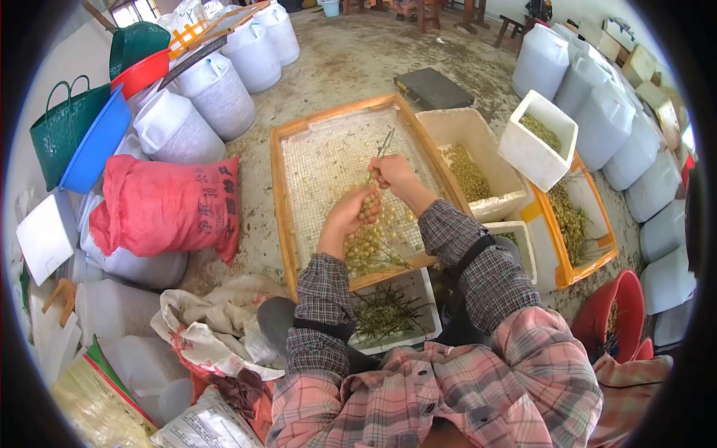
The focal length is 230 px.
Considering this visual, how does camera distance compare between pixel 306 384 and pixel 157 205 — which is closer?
pixel 306 384

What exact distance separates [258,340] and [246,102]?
1387 mm

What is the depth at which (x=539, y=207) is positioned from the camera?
2.083ft

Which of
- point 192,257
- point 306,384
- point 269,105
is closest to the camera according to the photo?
point 306,384

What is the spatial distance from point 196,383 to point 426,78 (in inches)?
71.95

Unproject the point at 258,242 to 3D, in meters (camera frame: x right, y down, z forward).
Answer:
(-0.460, 0.101, 1.041)

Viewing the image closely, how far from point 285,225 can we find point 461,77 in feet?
5.671

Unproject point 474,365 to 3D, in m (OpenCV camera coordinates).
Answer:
(0.147, 0.176, 0.211)

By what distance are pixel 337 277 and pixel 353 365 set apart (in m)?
0.269

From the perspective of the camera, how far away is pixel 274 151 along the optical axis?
0.672 meters

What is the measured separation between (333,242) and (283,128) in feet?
1.714

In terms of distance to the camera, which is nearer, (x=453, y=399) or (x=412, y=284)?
(x=453, y=399)

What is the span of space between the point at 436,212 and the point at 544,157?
53.8 centimetres

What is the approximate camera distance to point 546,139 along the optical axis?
62.7 centimetres

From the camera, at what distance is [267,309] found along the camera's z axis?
417 mm

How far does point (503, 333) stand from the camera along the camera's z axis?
208mm

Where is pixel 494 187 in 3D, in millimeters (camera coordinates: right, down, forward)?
(647, -154, 909)

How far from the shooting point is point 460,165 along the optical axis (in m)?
1.010

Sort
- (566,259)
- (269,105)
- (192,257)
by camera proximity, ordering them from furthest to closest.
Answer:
1. (269,105)
2. (192,257)
3. (566,259)

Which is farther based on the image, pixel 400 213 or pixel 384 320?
pixel 384 320

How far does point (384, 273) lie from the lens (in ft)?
1.591

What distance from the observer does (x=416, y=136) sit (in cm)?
66.8

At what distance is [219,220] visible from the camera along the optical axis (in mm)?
858
